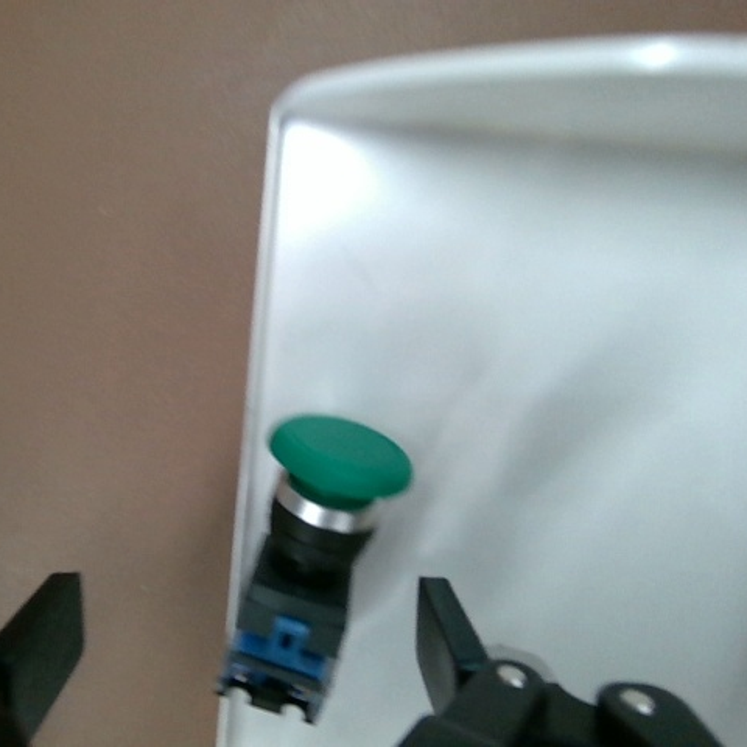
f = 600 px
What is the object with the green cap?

It is a push button switch.

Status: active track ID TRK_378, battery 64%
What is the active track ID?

TRK_378

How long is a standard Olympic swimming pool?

A standard Olympic swimming pool is 50 metres long.

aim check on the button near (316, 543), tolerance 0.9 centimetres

No.

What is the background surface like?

A plain brown surface

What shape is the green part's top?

Round and domed

